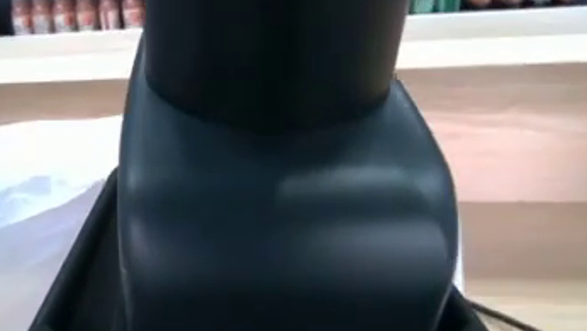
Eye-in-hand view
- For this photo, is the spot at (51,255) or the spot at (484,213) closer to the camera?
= spot at (51,255)
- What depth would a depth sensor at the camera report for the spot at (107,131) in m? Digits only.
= 0.367
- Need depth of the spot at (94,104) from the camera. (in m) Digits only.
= 0.512
